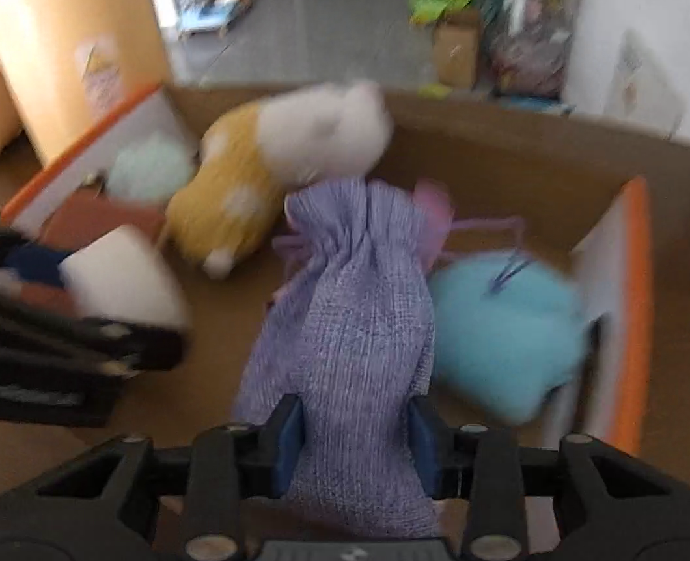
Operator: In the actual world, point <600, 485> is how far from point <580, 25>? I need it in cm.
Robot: 181.0
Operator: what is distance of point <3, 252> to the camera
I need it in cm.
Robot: 16.9
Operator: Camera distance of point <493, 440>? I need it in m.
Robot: 0.097
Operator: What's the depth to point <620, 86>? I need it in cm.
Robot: 106.3
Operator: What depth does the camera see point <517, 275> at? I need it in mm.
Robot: 224
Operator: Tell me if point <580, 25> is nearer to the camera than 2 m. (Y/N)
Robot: Y
